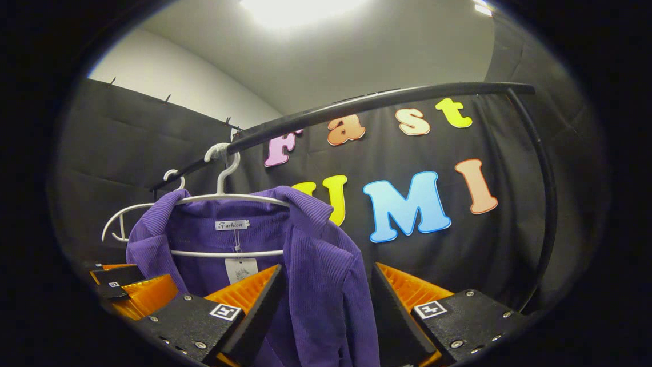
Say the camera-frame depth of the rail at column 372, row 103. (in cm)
about 16.8 cm
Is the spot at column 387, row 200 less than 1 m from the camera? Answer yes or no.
yes
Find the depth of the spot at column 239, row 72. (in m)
about 1.786 m
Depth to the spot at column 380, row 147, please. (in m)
about 0.908 m
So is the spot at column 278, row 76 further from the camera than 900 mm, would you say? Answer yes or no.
yes
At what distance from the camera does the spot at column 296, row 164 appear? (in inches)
about 42.2 in
